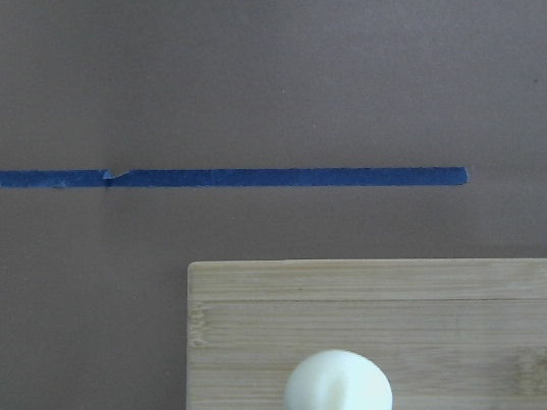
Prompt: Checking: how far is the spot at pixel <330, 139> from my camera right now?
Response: Somewhere near 26.0 cm.

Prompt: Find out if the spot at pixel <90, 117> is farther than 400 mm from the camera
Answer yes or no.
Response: No.

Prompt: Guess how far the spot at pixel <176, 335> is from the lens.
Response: The spot at pixel <176, 335> sits about 25.9 cm away.

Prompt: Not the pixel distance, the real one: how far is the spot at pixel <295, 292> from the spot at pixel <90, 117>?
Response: My estimate is 15.4 cm.

